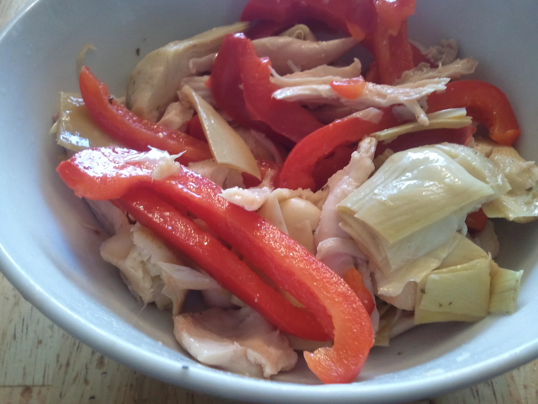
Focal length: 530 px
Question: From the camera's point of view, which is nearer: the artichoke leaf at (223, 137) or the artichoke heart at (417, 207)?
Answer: The artichoke heart is nearer.

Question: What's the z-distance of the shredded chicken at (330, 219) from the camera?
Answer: 158 millimetres or so.

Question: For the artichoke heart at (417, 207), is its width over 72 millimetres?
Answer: Nope.

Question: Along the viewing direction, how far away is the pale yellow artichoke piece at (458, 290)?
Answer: Somewhere near 146 millimetres.

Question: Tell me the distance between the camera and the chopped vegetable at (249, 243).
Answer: Somewhere near 150 millimetres.

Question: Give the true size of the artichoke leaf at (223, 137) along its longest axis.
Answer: Estimated 40 millimetres.

